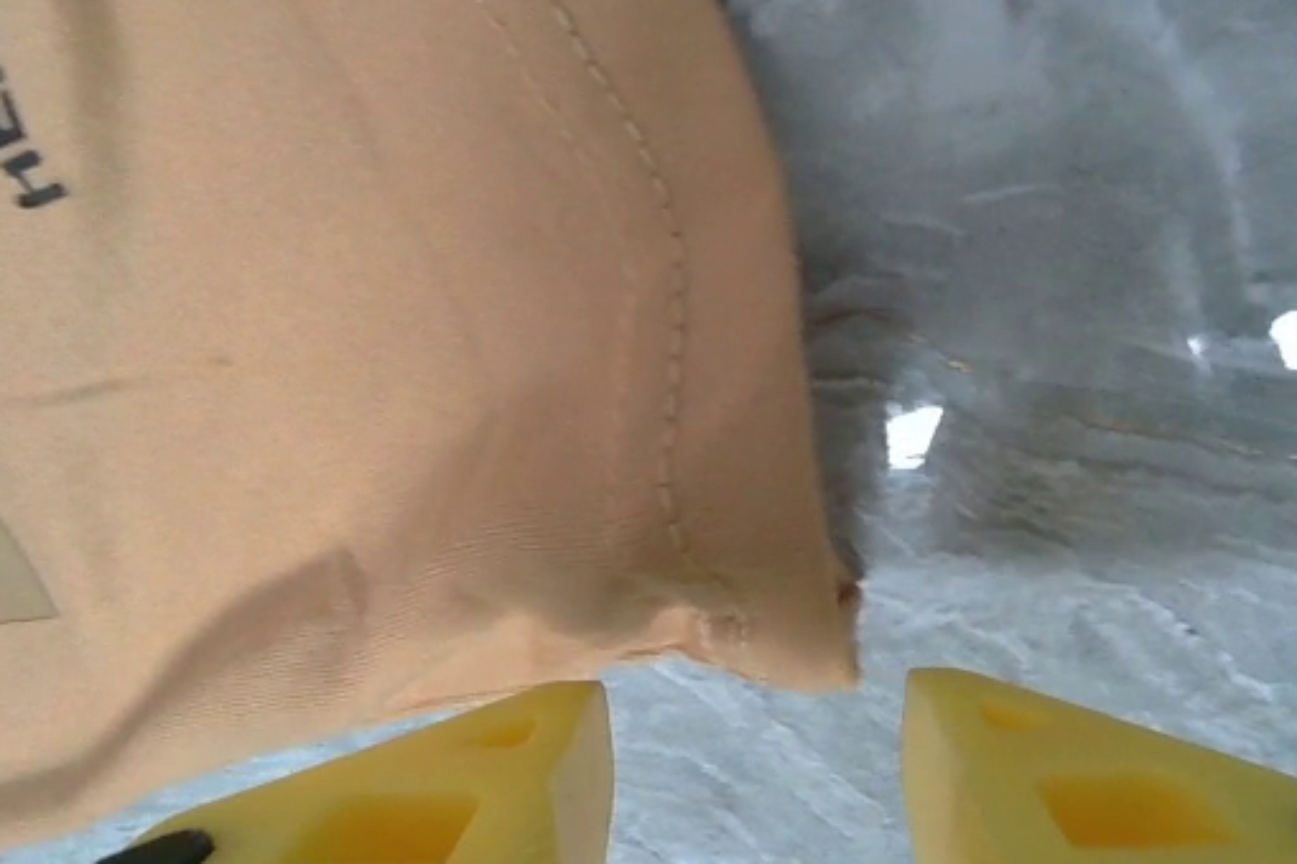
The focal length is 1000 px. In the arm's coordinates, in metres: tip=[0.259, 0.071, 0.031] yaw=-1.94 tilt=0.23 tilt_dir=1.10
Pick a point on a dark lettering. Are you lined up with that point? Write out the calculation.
Dark lettering: at (24, 164)
Going straight down, the gripper lands at: (784, 628)
Offset right in the image ≈ -0.083 m
Offset up in the image ≈ 0.047 m
Image right, in the arm's axes = (cos(yaw), sin(yaw)) = (cos(-1.94), sin(-1.94)) = (-0.361, -0.933)
Image up, in the arm's axes = (-sin(yaw), cos(yaw)) = (0.933, -0.361)
Move = offset right · image right + offset up · image up = -0.083 · (-0.361, -0.933) + 0.047 · (0.933, -0.361) = (0.074, 0.060) m
New position = tip + move = (0.259, 0.071) + (0.074, 0.060) = (0.333, 0.131) m
Distance to move = √(0.074² + 0.060²) = 0.095 m
Lined up (within 0.02 m)? 0.095 ≥ 0.02, so no
